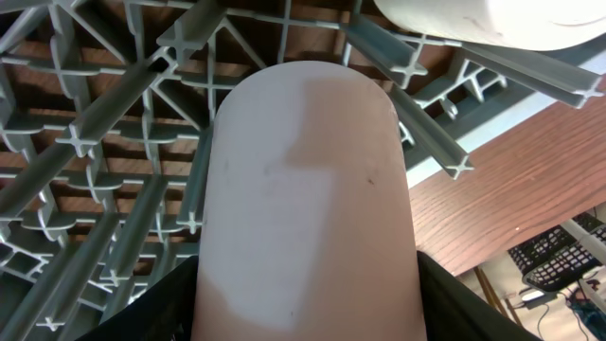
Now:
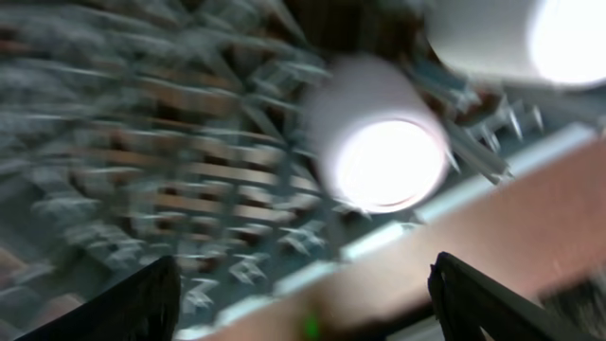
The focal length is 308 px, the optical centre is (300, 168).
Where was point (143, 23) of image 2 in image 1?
out of view
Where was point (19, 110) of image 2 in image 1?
out of view
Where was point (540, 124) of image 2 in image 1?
[504, 85]
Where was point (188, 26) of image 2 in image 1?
out of view
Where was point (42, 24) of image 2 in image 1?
out of view
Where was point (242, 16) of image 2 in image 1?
out of view
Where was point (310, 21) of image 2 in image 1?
out of view
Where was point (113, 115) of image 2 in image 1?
out of view
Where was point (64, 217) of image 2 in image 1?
out of view
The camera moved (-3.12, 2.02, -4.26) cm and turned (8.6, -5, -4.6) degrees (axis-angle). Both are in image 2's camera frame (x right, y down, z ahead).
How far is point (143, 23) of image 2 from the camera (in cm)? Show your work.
In image 1: out of view, so can't triangulate
Depth by eye: about 20.1 cm
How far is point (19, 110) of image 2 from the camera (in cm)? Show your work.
In image 1: out of view, so can't triangulate
Depth by eye: about 22.9 cm
